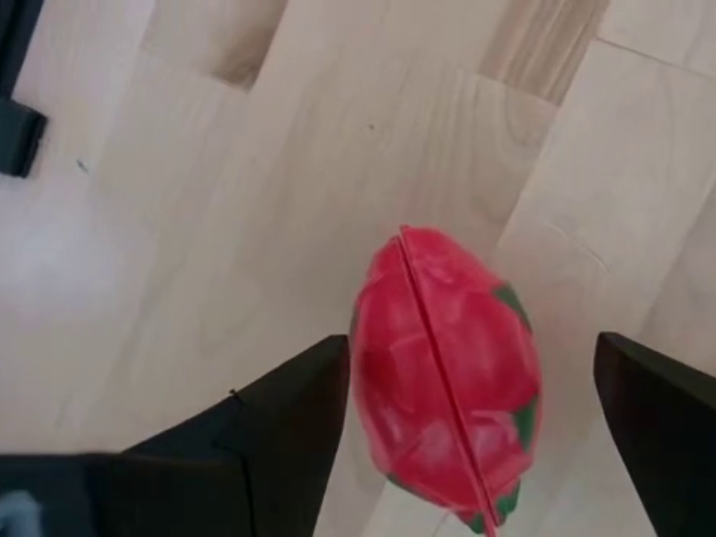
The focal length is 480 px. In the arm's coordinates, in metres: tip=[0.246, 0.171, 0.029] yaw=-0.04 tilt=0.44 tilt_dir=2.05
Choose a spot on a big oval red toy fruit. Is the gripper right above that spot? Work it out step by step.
Big oval red toy fruit: at (446, 382)
Going straight down, the gripper lands at: (470, 352)
Gap right in the image ≈ -0.004 m
Gap up in the image ≈ -0.005 m
Image right, in the arm's axes = (cos(yaw), sin(yaw)) = (cos(-0.04), sin(-0.04)) = (0.999, -0.040)
Image up, in the arm's axes = (-sin(yaw), cos(yaw)) = (0.040, 0.999)
Move = gap right · image right + gap up · image up = -0.004 · (0.999, -0.040) + (-0.005) · (0.040, 0.999) = (-0.004, -0.005) m
Target = tip + move = (0.246, 0.171) + (-0.004, -0.005) = (0.242, 0.166) m
Distance to move = √((-0.004)² + (-0.005)²) = 0.006 m
Lined up (within 0.02 m)? 0.006 < 0.02, so yes
